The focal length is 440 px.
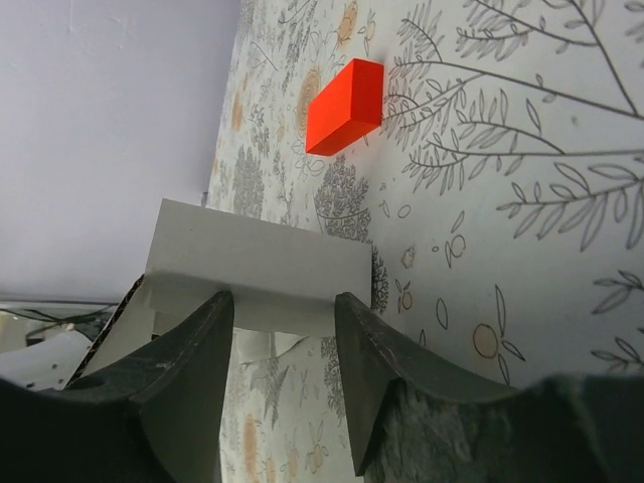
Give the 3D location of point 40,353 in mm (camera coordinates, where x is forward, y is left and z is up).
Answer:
(419, 288, -115)

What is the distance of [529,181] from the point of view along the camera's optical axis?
10.1 centimetres

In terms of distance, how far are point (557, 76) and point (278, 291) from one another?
0.324ft

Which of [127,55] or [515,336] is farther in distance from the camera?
[127,55]

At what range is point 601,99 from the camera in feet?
0.288

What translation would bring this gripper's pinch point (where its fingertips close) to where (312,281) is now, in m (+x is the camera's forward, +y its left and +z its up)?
(0.006, -0.010, 0.006)

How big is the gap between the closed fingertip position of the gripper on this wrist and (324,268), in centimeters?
2.0

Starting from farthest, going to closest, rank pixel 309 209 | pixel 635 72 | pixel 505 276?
pixel 309 209
pixel 505 276
pixel 635 72

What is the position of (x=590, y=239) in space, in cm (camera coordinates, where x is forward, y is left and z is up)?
(8.7, -5.1, 0.0)

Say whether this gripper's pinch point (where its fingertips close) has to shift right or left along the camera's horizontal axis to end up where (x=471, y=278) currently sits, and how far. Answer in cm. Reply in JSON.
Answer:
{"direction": "right", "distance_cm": 5.2}

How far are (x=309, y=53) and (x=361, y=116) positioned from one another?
11.5 centimetres

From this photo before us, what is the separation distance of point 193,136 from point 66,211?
260mm

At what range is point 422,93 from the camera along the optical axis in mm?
145

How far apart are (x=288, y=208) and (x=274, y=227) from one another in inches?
4.51

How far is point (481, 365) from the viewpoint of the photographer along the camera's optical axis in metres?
0.110

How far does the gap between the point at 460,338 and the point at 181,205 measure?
0.328 feet

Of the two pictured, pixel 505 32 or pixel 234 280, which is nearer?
pixel 505 32

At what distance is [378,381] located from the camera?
82 mm

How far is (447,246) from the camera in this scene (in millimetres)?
126

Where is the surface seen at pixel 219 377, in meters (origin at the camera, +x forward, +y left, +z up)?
(0.116, 0.028, -0.037)

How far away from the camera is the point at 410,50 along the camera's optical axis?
15.4 centimetres

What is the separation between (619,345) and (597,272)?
1.4 centimetres

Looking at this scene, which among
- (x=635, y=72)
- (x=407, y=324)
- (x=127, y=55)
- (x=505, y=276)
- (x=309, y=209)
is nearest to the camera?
(x=635, y=72)

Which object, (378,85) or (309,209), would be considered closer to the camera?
(378,85)

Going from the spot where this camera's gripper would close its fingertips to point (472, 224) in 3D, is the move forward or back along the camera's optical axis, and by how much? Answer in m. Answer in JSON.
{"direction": "back", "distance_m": 0.031}

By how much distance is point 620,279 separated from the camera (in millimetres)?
81

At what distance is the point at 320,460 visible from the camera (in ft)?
0.631
